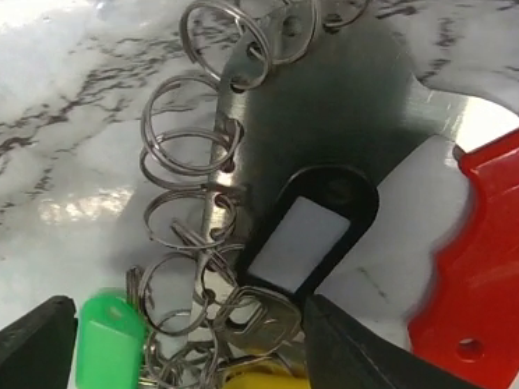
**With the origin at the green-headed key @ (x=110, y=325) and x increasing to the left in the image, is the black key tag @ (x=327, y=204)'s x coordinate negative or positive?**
negative

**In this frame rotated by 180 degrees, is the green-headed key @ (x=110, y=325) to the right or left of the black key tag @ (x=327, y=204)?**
right

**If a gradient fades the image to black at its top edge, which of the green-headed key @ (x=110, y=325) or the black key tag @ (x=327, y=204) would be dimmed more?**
the black key tag

